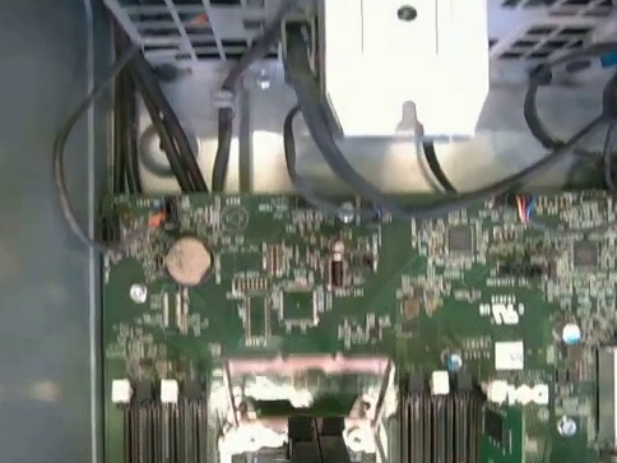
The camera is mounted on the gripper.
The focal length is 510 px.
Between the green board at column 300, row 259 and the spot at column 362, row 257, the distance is 0.028 metres.
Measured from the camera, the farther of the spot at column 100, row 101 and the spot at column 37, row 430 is the spot at column 100, row 101.
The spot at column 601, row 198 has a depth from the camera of 0.237 metres.
